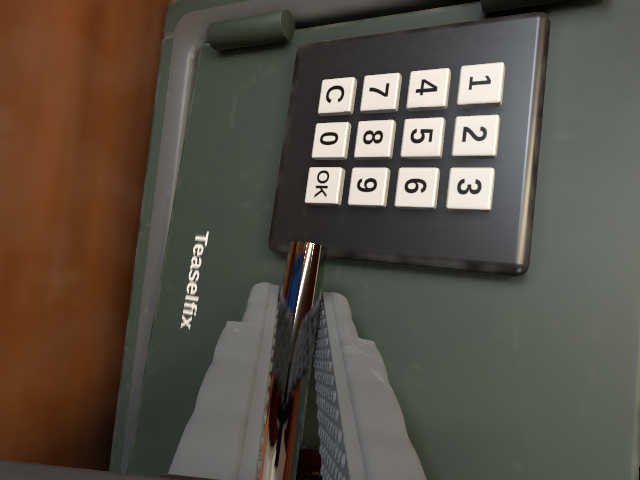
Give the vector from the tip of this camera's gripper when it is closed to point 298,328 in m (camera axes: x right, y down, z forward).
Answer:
(0.002, 0.001, -0.027)

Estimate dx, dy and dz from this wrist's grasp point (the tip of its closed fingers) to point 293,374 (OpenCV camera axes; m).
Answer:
(0.000, 0.017, -0.029)

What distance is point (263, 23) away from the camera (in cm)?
25.7

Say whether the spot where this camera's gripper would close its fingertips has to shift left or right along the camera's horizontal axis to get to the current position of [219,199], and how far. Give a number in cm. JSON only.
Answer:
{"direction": "left", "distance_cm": 4.6}

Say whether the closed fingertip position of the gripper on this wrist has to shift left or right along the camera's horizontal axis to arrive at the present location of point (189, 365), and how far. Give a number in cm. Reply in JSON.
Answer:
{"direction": "left", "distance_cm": 6.0}

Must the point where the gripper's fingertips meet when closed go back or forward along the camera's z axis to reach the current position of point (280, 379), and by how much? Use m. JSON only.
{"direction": "back", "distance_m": 0.030}

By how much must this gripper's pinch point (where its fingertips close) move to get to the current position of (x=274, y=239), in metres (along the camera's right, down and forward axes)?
(-0.012, -0.032, 0.030)

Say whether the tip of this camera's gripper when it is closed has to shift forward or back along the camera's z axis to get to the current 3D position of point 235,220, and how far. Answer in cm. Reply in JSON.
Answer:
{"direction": "forward", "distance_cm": 5.5}

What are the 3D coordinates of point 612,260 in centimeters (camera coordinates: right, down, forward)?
(10.8, 0.8, 17.9)

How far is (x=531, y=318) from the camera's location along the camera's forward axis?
7.41 inches

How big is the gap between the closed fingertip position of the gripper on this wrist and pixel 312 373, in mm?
37

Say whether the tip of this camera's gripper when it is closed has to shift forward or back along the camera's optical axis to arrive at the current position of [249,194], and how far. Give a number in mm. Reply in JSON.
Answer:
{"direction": "forward", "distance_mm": 54}

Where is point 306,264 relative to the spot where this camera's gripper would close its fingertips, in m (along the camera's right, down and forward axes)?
(0.005, -0.022, -0.023)

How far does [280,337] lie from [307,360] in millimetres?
13

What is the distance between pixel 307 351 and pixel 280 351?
10 mm

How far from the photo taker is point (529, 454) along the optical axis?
0.594 ft

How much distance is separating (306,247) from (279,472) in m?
0.081

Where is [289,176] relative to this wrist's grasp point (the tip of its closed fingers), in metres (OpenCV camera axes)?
(-0.005, -0.063, 0.032)

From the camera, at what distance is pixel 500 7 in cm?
20.8

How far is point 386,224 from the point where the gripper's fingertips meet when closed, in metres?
0.055
